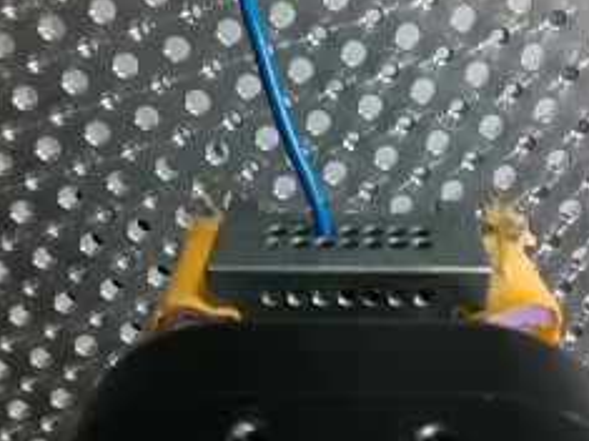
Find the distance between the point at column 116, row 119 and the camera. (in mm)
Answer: 287 mm
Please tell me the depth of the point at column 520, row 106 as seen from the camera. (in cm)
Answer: 28 cm
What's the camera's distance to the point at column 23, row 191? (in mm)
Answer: 301 mm
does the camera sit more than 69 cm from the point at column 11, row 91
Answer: no
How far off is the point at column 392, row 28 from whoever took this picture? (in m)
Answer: 0.27 m
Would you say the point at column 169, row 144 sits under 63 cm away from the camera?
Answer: yes
